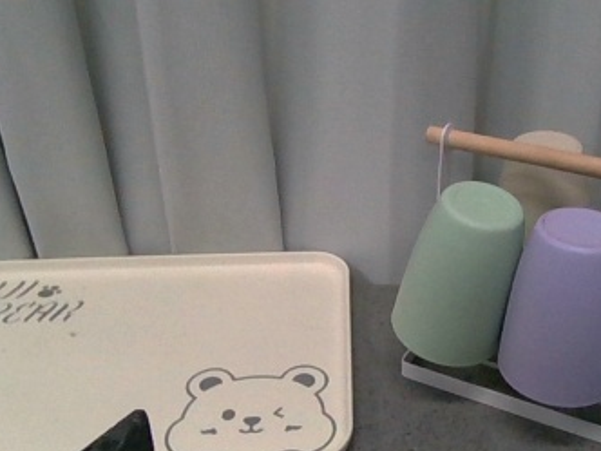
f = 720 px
Along the optical axis, what's the offset from the surface at (390,439) to the surface at (219,334) in cm?
Answer:
11.8cm.
